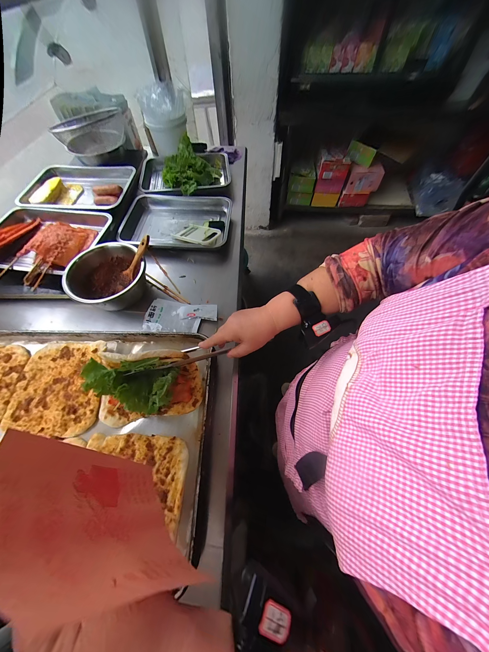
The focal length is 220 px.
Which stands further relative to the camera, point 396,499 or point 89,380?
point 89,380

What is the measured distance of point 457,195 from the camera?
1833mm

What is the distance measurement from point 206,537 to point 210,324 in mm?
423

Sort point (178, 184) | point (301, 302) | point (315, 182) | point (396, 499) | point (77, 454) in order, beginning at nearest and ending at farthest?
point (396, 499) < point (77, 454) < point (301, 302) < point (178, 184) < point (315, 182)

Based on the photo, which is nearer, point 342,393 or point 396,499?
point 396,499

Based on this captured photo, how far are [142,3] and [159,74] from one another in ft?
0.57

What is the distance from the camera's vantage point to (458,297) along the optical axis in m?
0.19

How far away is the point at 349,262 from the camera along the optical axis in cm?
33.6

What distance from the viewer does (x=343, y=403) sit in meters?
0.23

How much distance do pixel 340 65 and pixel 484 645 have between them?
2.17 metres

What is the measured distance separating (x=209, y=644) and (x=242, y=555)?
710 millimetres

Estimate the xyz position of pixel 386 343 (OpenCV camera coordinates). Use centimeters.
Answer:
(14.7, 1.8, 22.7)

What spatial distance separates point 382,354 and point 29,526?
328 mm

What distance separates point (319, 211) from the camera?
79.10 inches

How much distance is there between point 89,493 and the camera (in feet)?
0.72

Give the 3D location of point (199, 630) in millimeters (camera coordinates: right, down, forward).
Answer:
(-34, 231, 167)

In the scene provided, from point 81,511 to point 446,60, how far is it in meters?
2.48

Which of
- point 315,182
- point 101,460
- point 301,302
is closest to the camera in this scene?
point 101,460

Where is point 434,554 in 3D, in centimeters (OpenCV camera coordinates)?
(12.0, 14.4, 13.9)

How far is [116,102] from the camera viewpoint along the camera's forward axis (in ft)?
2.91

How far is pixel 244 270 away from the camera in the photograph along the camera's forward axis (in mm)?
1675

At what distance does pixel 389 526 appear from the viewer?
0.16 metres

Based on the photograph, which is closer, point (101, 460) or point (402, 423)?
point (402, 423)
